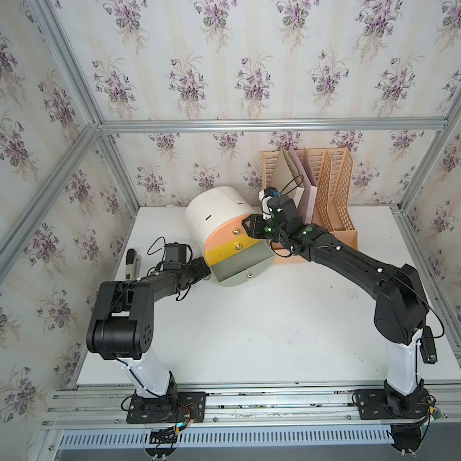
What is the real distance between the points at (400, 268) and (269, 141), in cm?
70.3
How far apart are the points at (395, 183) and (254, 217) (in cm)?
75.3
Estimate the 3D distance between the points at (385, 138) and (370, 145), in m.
0.057
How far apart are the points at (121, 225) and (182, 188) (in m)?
0.287
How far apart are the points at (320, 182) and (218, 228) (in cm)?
52.4
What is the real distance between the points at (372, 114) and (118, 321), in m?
0.981
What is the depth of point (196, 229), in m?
0.930
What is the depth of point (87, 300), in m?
0.928
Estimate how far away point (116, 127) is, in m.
0.944
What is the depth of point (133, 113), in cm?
95.8
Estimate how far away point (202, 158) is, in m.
1.098
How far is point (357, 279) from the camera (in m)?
0.556
